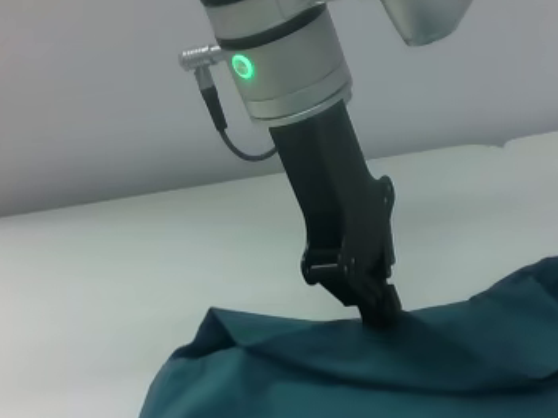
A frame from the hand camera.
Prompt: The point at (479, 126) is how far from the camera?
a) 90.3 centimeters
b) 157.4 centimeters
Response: a

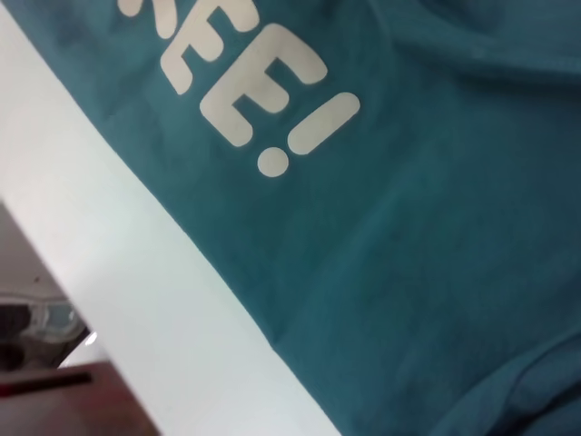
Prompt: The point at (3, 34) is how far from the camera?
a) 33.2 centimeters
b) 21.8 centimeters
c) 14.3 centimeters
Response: a

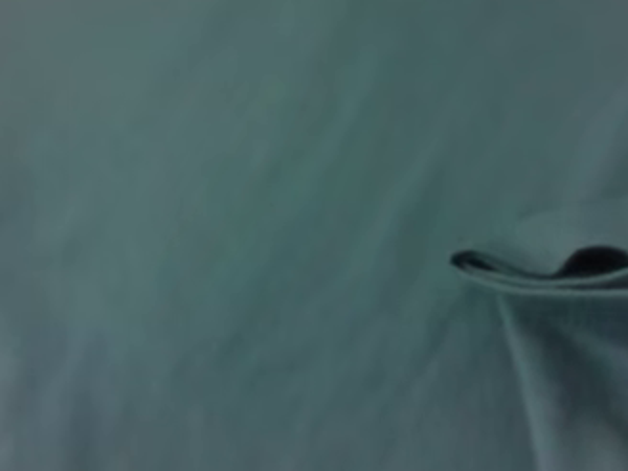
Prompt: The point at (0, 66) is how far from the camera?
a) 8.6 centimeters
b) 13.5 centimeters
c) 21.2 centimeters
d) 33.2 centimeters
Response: d

